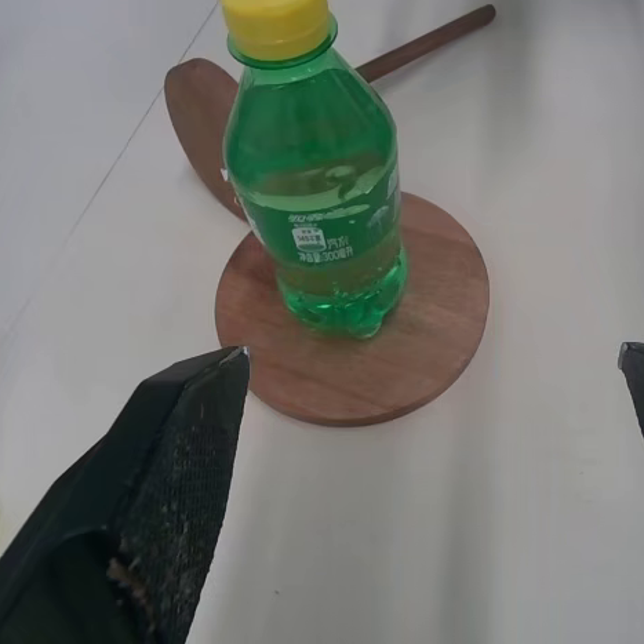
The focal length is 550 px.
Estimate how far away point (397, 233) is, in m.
0.23
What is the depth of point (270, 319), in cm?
27.8
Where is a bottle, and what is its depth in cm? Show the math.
Location: (313, 189)
Endpoints: (223, 165), (398, 152)
Span in the image = √((398 - 223)² + (165 - 152)²) = 175 px
True span ≈ 6.1 cm
Depth = focal length × true span / span in the image = 550 × 6.1 / 175 = 19.2 cm
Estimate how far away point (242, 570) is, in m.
0.23
